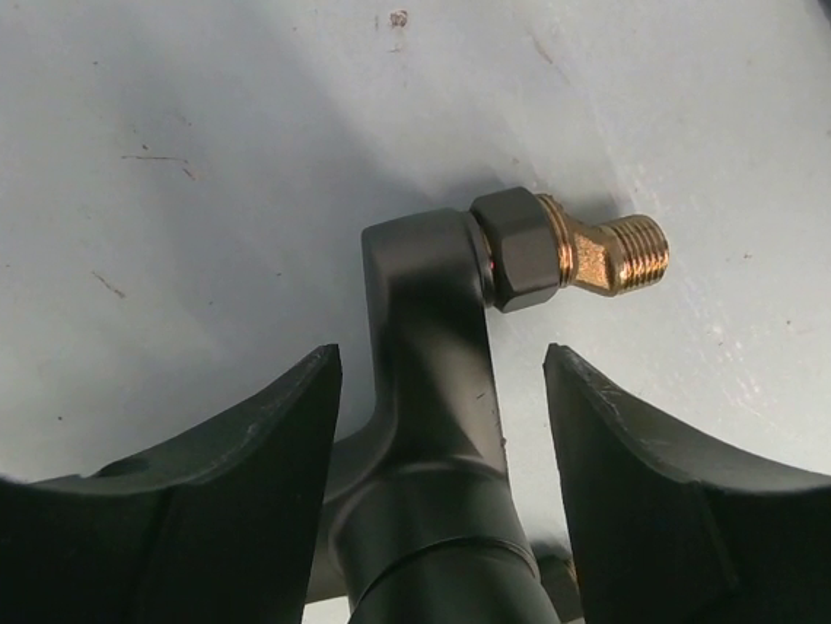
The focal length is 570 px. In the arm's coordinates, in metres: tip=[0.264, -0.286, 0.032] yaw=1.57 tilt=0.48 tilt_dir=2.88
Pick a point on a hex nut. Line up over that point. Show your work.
Hex nut: at (513, 222)
Going straight down, the gripper lands at: (442, 346)
Error right in the picture ~ 0.017 m
Error up in the picture ~ 0.034 m
Picture right, in the arm's axes = (cos(yaw), sin(yaw)) = (cos(1.57), sin(1.57)) = (0.001, 1.000)
Picture up, in the arm's axes = (-sin(yaw), cos(yaw)) = (-1.000, 0.001)
Move = error right * picture right + error up * picture up = 0.017 * (0.001, 1.000) + 0.034 * (-1.000, 0.001) = (-0.034, 0.017) m
New position = tip + move = (0.264, -0.286) + (-0.034, 0.017) = (0.230, -0.269) m
Distance to move = sqrt((-0.034)**2 + 0.017**2) = 0.038 m
Already lined up (within 0.02 m)? 0.038 >= 0.02, so no
